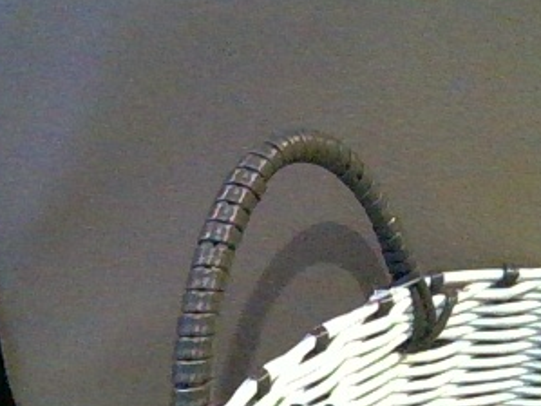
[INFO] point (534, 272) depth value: 12.5 in.
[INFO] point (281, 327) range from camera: 13.8 in.
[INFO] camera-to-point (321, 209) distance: 12.8 in.
